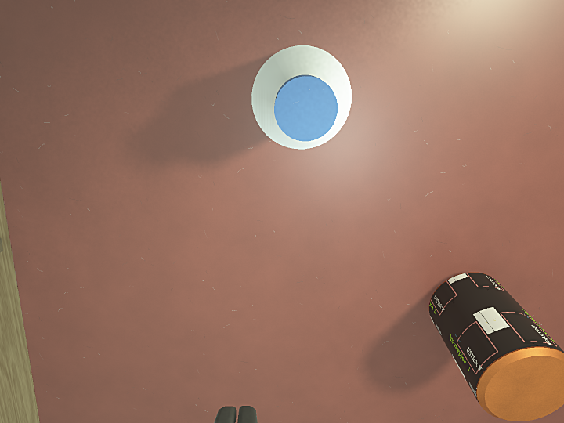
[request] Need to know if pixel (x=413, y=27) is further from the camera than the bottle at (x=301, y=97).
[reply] yep
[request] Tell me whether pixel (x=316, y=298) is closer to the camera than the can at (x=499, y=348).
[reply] nope
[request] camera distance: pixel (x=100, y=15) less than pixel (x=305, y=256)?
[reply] yep
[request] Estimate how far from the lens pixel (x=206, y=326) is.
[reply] 39.7 cm
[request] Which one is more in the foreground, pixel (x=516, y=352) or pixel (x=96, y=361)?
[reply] pixel (x=516, y=352)
